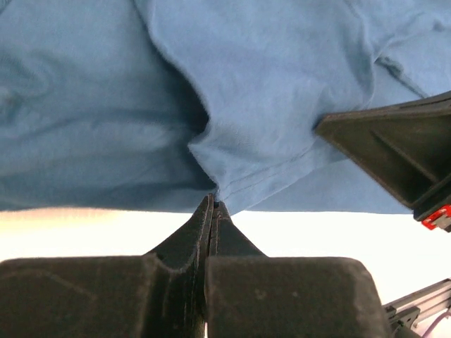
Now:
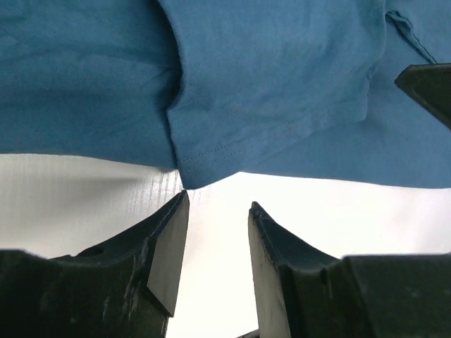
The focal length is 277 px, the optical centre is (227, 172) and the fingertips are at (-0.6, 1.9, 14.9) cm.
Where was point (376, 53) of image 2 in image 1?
[367, 96]
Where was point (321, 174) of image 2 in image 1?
[324, 207]
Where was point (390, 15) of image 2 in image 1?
[381, 61]
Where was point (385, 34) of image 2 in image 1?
[374, 80]
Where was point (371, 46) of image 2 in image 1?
[362, 91]
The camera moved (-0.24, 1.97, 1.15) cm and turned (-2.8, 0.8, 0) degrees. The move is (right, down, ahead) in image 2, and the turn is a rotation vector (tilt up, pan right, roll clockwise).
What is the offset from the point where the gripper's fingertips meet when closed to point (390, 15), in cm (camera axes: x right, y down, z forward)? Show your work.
In image 1: (381, 61)
Lens distortion: small
With the camera's turn undone = (381, 61) rotated by (2.8, -0.8, 0) degrees = (379, 46)
Parallax in y = 46 - 15 = 31 px
Pixels from centre = 46 - 172 = -126 px
Depth = (focal length * move down - pixels from centre * move ahead) / parallax = (277 * 1.97 - (-126) * 1.15) / 31 = (545.69 - (-144.9)) / 31 = 690.59 / 31 = 22.3 cm
Right of the camera ~ 13.4 cm
Down from the camera ~ -12.9 cm
From the fingertips = (right, down, depth) - fingertips = (13.4, -12.9, 22.3) - (-0.6, 1.9, 14.9) = (14.0, -14.8, 7.4) cm
Between the fingers? no
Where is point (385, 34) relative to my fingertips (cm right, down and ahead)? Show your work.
In image 1: (374, 80)
Lens distortion: small
With the camera's turn undone = (374, 80) rotated by (2.8, -0.8, 0) degrees = (372, 65)
Parallax in y = 65 - 34 = 31 px
Pixels from centre = 65 - 172 = -107 px
Depth = (focal length * move down - pixels from centre * move ahead) / parallax = (277 * 1.97 - (-107) * 1.15) / 31 = (545.69 - (-123.05)) / 31 = 668.74 / 31 = 21.6 cm
Right of the camera ~ 12.5 cm
Down from the camera ~ -10.9 cm
From the fingertips = (right, down, depth) - fingertips = (12.5, -10.9, 21.6) - (-0.6, 1.9, 14.9) = (13.1, -12.8, 6.7) cm
Between the fingers? no
